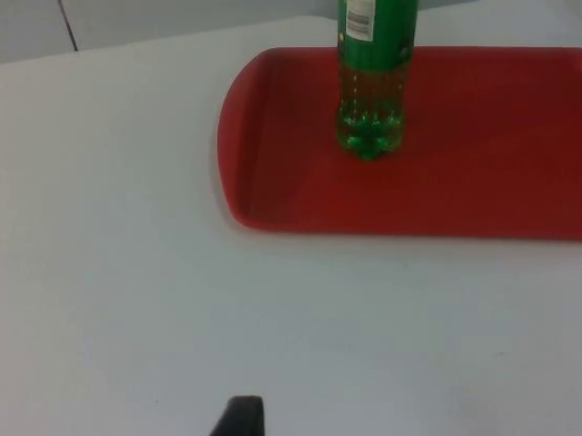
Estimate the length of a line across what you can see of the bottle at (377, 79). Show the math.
Physical span ≈ 5.4 cm
Edge pixels: (340, 78), (406, 80)
Apparent span = √((406 - 340)² + (80 - 78)²) = 66 px
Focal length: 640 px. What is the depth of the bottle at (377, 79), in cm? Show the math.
Depth = focal length · physical span / apparent span = 640 · 5.4 / 66 = 52.4 cm
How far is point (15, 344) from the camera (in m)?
0.47
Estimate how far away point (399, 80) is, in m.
0.52
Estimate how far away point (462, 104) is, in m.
0.62
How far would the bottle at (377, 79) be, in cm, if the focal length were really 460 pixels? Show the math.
Depth = focal length · physical span / apparent span = 460 · 5.4 / 66 = 37.6 cm
